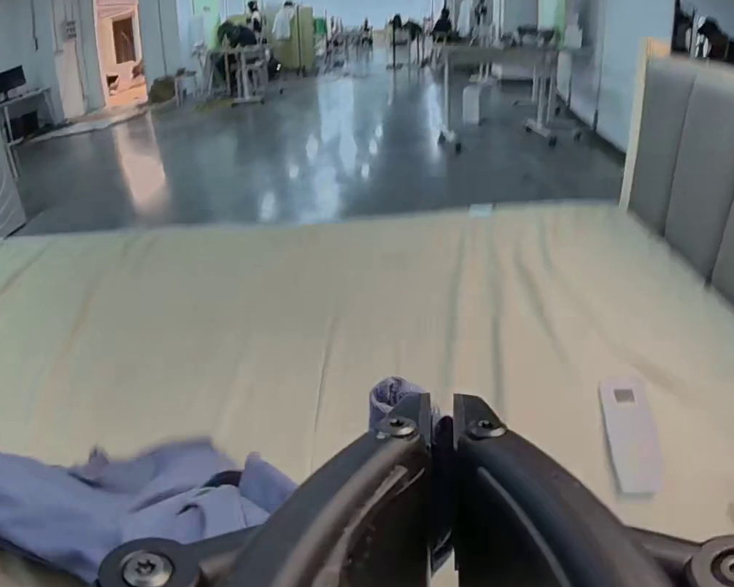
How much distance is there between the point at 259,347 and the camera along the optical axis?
1.809 ft

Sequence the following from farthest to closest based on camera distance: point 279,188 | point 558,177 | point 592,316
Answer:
point 279,188, point 558,177, point 592,316

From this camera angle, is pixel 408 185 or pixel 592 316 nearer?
pixel 592 316

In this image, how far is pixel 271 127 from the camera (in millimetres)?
3772

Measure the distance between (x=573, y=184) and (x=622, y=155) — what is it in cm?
82.1

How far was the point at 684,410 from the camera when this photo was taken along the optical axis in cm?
35.8

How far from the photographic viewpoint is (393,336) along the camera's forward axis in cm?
54.4

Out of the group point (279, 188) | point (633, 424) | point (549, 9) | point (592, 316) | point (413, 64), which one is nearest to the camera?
point (633, 424)

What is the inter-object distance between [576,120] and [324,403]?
3793 millimetres

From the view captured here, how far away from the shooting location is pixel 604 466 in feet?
1.114

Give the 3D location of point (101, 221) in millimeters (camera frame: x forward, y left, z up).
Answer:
(2259, 1678, 367)

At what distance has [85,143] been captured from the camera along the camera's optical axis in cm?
438.1

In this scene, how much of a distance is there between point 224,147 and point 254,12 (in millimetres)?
4216

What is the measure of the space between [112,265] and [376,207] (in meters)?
1.480

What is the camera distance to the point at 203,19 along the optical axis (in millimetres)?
5927

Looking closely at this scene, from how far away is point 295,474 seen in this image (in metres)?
0.392

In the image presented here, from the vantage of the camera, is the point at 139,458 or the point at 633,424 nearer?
the point at 633,424

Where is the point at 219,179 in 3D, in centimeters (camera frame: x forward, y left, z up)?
(266.2, 102.7, 73.5)

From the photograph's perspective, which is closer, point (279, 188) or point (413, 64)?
point (279, 188)

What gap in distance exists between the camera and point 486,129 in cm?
314.2

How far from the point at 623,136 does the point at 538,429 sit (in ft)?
9.028

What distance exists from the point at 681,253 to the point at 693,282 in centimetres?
8.5

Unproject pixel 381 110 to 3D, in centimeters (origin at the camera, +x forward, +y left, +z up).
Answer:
(402.8, -11.5, 189.0)
